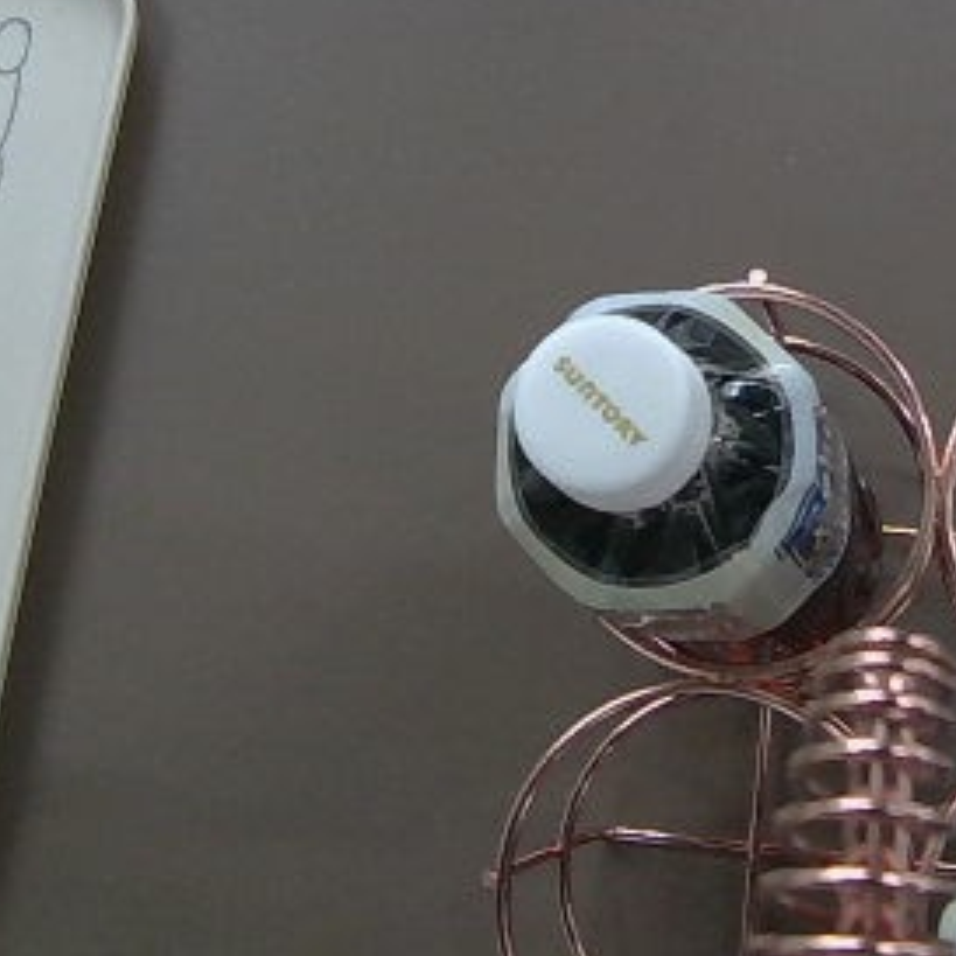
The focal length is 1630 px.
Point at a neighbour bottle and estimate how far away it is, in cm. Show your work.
Pixel: (733, 530)
Edge pixels: (581, 600), (806, 375)
Apparent size = sqrt((806 - 581)^2 + (600 - 375)^2) = 318 px
Actual size: about 5.8 cm
Distance = focal length * actual size / apparent size = 1630 * 5.8 / 318 = 29.7 cm
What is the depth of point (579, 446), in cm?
27.2
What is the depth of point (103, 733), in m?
0.453
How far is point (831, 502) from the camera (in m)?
0.319
